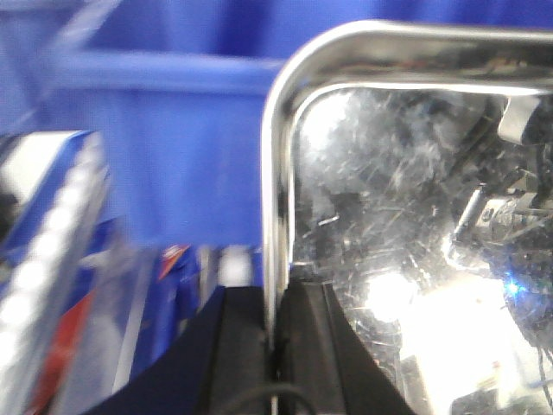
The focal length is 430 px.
### Compare the spot at pixel (108, 163) with the tray at (406, 198): which one is closer to the camera?
The tray at (406, 198)

### The tray at (406, 198) and the spot at pixel (491, 253): distance?
About 40 mm

### For this image, determine the depth of the spot at pixel (416, 358).
About 158 mm

